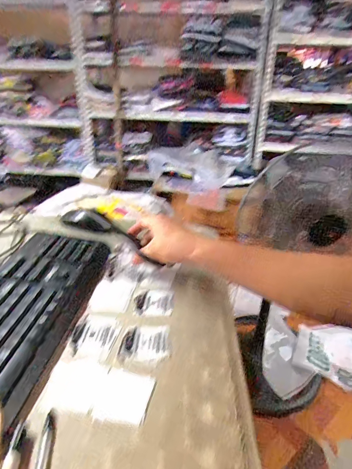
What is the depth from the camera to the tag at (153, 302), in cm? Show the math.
Opposite edges: (133, 302), (173, 302)
True size across the view: about 5.8 cm
Apparent size = 173 - 133 = 40 px
Focal length: about 330 px
Distance from the camera = focal length * true size / apparent size = 330 * 5.8 / 40 = 47.9 cm
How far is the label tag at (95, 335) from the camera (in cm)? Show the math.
Opposite edges: (71, 337), (118, 336)
True size across the view: about 6.0 cm
Apparent size = sqrt((118 - 71)^2 + (337 - 336)^2) = 47 px
Distance from the camera = focal length * true size / apparent size = 330 * 6.0 / 47 = 42.1 cm
